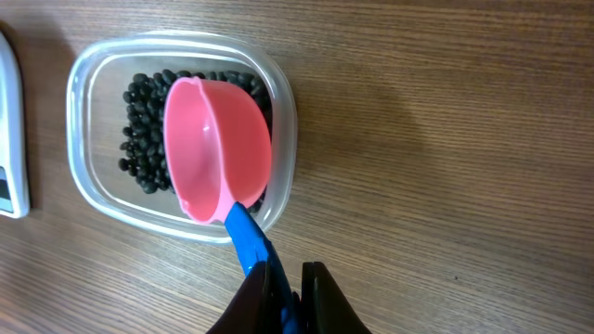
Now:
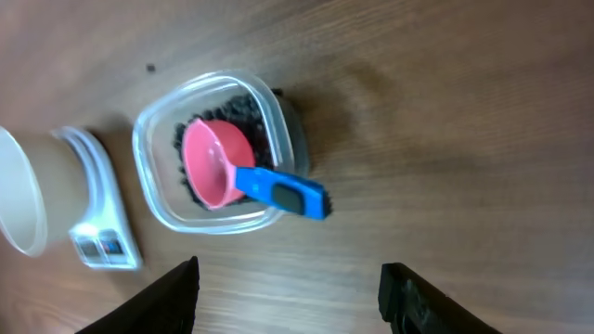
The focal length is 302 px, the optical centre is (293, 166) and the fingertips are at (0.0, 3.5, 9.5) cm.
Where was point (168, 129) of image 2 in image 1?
[125, 77]
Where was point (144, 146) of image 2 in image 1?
[84, 88]
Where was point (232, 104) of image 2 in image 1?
[226, 78]
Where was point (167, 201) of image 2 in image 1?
[94, 165]
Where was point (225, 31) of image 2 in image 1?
out of view
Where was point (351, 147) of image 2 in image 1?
[344, 175]
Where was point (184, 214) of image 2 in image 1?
[113, 188]
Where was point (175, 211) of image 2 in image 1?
[102, 182]
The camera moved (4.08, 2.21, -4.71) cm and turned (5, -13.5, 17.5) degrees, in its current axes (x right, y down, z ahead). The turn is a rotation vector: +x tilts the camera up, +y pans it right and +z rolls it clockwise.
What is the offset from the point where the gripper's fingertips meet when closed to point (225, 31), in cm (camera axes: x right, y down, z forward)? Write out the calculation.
In image 1: out of view, so can't triangulate
Estimated depth: about 29.3 cm
Right of the camera = (x - centre x) * depth / focal length = (225 - 293) * 29.3 / 302 = -6.6 cm
Down from the camera = (y - centre y) * depth / focal length = (31 - 166) * 29.3 / 302 = -13.1 cm
From the fingertips = (right, down, depth) - fingertips = (-6.6, -13.1, 29.3) - (0.0, 3.5, 9.5) = (-6.6, -16.6, 19.8) cm
Between the fingers? no
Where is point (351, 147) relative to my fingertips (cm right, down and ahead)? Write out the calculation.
In image 1: (344, 175)
Lens distortion: small
Corrected for the turn = (344, 175) rotated by (-5, 13.5, -17.5) degrees = (426, 174)
Disparity in x = 426 - 351 = 75 px
Pixels from centre = 426 - 293 = 133 px
Depth = (focal length * move right - pixels from centre * move ahead) / disparity = (302 * 4.08 - 133 * (-4.71)) / 75 = (1232.16 - (-626.43)) / 75 = 1858.59 / 75 = 24.8 cm
Right of the camera = (x - centre x) * depth / focal length = (351 - 293) * 24.8 / 302 = 4.8 cm
Down from the camera = (y - centre y) * depth / focal length = (147 - 166) * 24.8 / 302 = -1.6 cm
From the fingertips = (right, down, depth) - fingertips = (4.8, -1.6, 24.8) - (0.0, 3.5, 9.5) = (4.8, -5.1, 15.3) cm
Between the fingers? no
